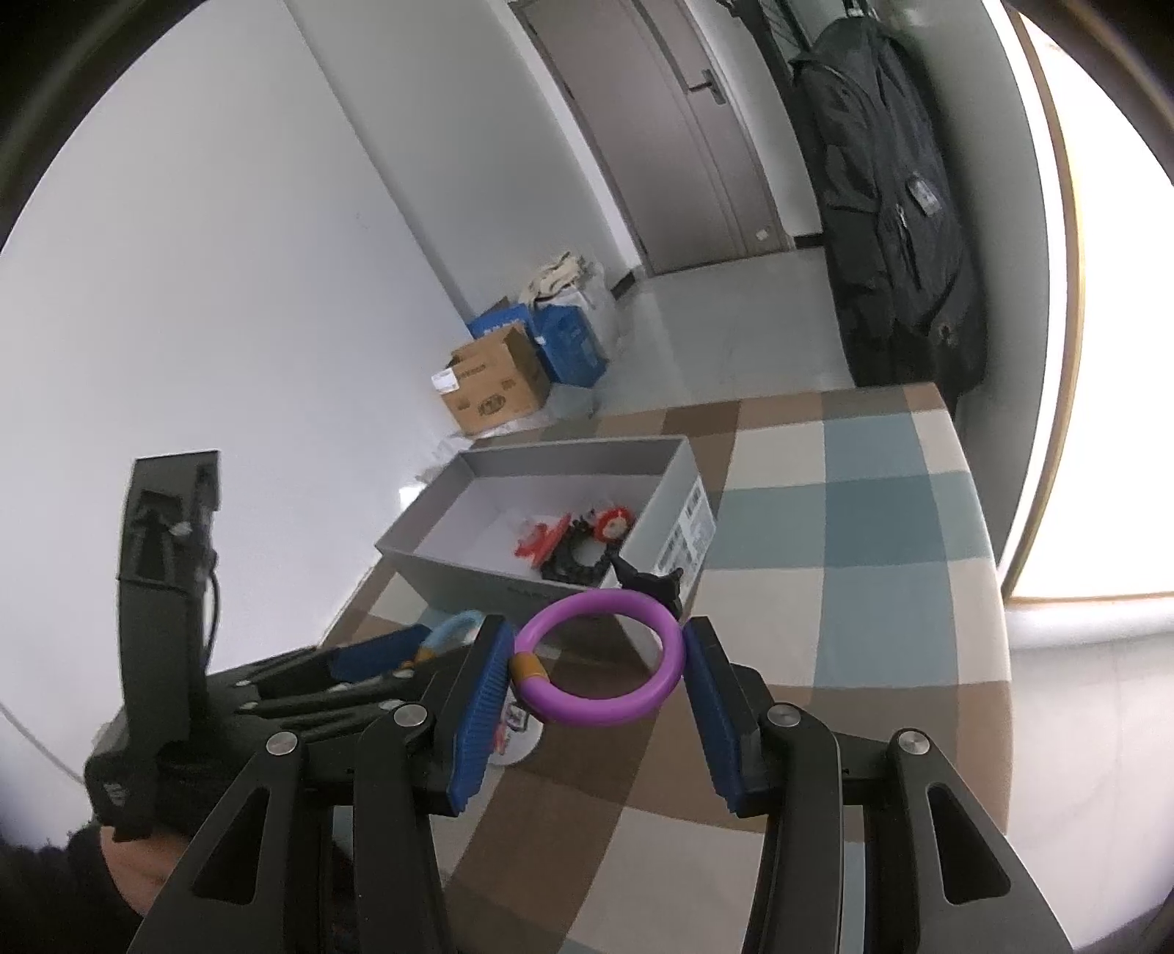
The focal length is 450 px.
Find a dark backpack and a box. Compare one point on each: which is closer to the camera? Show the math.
Dark backpack: pixel (894, 240), depth ~ 29.2 cm
Box: pixel (495, 379), depth ~ 117.8 cm
Compare the depths: 29.2 < 117.8
Closer to the camera: dark backpack
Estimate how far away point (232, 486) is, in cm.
79.3
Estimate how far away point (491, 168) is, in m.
1.435
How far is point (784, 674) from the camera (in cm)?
17.1
